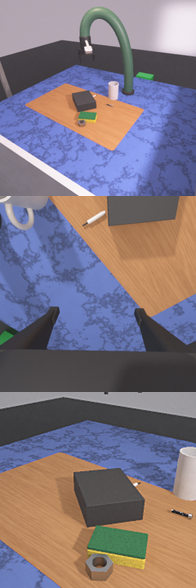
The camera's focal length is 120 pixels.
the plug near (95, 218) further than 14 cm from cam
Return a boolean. true
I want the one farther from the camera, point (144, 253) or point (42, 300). point (42, 300)
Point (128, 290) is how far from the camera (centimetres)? 35.4
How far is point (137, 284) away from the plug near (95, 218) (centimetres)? 19.4
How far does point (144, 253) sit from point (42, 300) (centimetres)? 32.3
